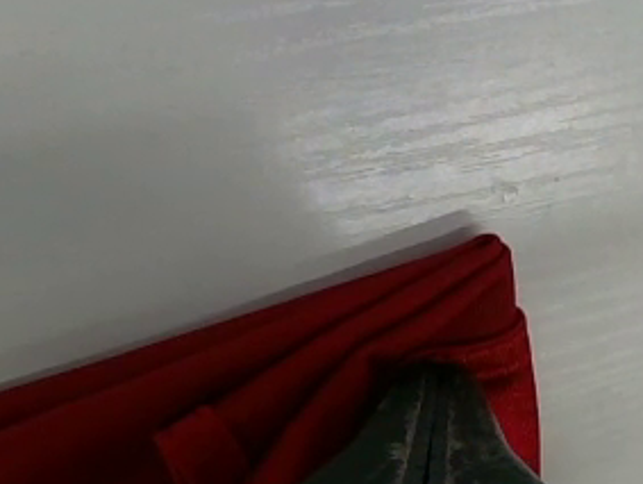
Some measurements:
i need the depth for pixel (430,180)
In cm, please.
It's about 13.8 centimetres away.
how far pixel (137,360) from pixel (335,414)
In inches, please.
Best guess: 1.2 inches.
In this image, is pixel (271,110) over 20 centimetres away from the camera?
no
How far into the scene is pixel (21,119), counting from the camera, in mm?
Roughly 119 millimetres from the viewpoint.
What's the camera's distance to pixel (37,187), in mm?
That's 123 millimetres.
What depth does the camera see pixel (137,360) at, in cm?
About 13.5 centimetres from the camera.
